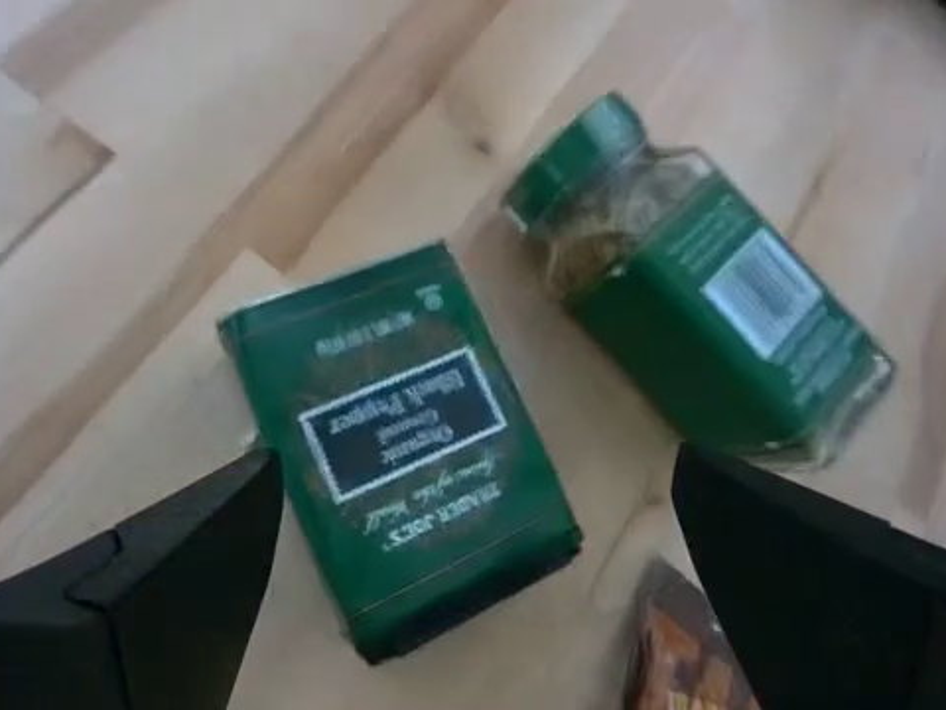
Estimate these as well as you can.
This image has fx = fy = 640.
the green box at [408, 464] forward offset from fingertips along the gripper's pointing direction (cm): 2.8
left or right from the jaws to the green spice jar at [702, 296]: right
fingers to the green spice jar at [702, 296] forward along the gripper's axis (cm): 5.5
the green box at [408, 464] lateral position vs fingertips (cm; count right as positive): -1.3
